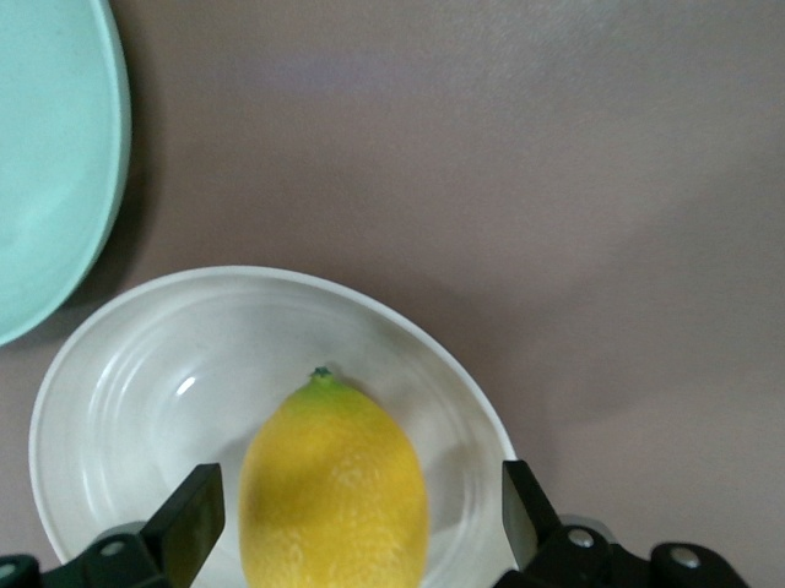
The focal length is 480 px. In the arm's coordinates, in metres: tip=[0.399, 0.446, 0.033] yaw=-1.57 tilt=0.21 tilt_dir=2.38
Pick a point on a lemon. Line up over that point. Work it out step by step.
Lemon: pixel (334, 484)
Where the gripper would land: (364, 468)
Gap right in the image ~ -0.003 m
Gap up in the image ~ 0.014 m (measured in the arm's xy plane; from this camera angle, the point appears below the landing spot)
Image right, in the arm's axes = (cos(yaw), sin(yaw)) = (cos(-1.57), sin(-1.57)) = (0.001, -1.000)
Image up, in the arm's axes = (-sin(yaw), cos(yaw)) = (1.000, 0.001)
Move = gap right * image right + gap up * image up = -0.003 * (0.001, -1.000) + 0.014 * (1.000, 0.001) = (0.014, 0.003) m
New position = tip + move = (0.399, 0.446) + (0.014, 0.003) = (0.413, 0.449) m
Distance to move = sqrt(0.014**2 + 0.003**2) = 0.014 m
Lined up already (within 0.02 m)? 0.014 < 0.02, so yes
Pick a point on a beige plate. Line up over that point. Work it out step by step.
Beige plate: pixel (124, 406)
Where the gripper would land: (364, 468)
Gap right in the image ~ -0.099 m
Gap up in the image ~ 0.012 m
Image right, in the arm's axes = (cos(yaw), sin(yaw)) = (cos(-1.57), sin(-1.57)) = (0.001, -1.000)
Image up, in the arm's axes = (-sin(yaw), cos(yaw)) = (1.000, 0.001)
Move = gap right * image right + gap up * image up = -0.099 * (0.001, -1.000) + 0.012 * (1.000, 0.001) = (0.012, 0.099) m
New position = tip + move = (0.399, 0.446) + (0.012, 0.099) = (0.411, 0.545) m
Distance to move = sqrt(0.012**2 + 0.099**2) = 0.100 m
Lined up already (within 0.02 m)? 0.100 >= 0.02, so no
